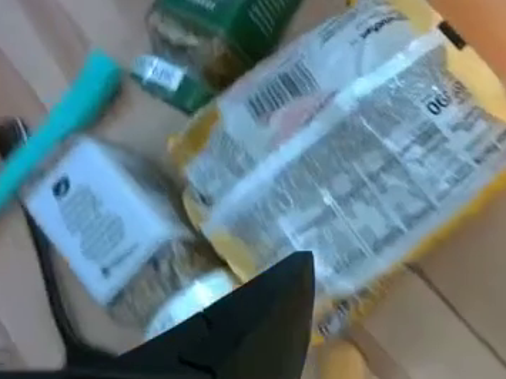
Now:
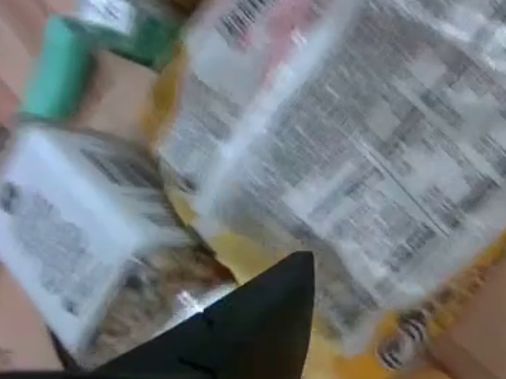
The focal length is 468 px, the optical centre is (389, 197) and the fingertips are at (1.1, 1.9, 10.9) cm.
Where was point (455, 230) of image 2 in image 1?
[376, 254]
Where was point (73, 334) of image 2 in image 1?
[103, 291]
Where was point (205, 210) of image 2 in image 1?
[215, 219]
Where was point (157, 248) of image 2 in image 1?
[176, 240]
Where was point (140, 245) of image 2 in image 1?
[164, 237]
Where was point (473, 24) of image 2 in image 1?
[402, 142]
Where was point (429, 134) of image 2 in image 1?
[368, 196]
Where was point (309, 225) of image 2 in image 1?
[290, 240]
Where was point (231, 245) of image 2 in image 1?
[230, 245]
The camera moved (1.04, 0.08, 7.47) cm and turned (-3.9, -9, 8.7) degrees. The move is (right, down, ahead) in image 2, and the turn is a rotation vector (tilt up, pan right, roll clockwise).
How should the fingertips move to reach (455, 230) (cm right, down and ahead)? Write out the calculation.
In image 1: (376, 254)
Lens distortion: small
With the camera's turn undone = (376, 254) rotated by (3.9, 9, -8.7) degrees = (456, 218)
Disparity in y = 218 - 230 = -12 px
Pixels from centre = 218 - 197 = 21 px
Depth = (focal length * move down - pixels from centre * move ahead) / disparity = (468 * 0.08 - 21 * 7.47) / (-12) = (37.44 - 156.87) / (-12) = -119.43 / (-12) = 10.0 cm
Right of the camera = (x - centre x) * depth / focal length = (455 - 389) * 10.0 / 468 = 1.4 cm
Down from the camera = (y - centre y) * depth / focal length = (230 - 197) * 10.0 / 468 = 0.7 cm
From the fingertips = (right, down, depth) - fingertips = (1.4, 0.7, 10.0) - (1.1, 1.9, 10.9) = (0.3, -1.2, -0.9) cm
Between the fingers? maybe
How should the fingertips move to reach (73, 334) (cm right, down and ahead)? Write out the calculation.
In image 1: (103, 291)
Lens distortion: small
With the camera's turn undone = (103, 291) rotated by (3.9, 9, -8.7) degrees = (212, 286)
Disparity in x = 212 - 73 = 139 px
Pixels from centre = 212 - 389 = -177 px
Depth = (focal length * move right - pixels from centre * move ahead) / disparity = (468 * 1.04 - (-177) * 7.47) / 139 = (486.72 - (-1322.19)) / 139 = 1808.91 / 139 = 13.0 cm
Right of the camera ~ -8.9 cm
Down from the camera ~ 3.9 cm
From the fingertips = (right, down, depth) - fingertips = (-8.9, 3.9, 13.0) - (1.1, 1.9, 10.9) = (-10.0, 2.0, 2.1) cm
Between the fingers? no
